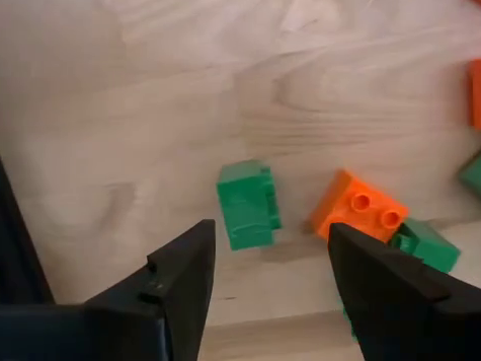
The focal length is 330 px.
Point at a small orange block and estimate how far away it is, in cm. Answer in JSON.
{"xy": [357, 205], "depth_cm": 15.7}
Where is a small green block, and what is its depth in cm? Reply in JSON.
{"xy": [246, 203], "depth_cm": 14.1}
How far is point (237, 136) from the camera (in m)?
0.164
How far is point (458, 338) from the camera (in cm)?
5.1
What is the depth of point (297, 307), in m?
0.192
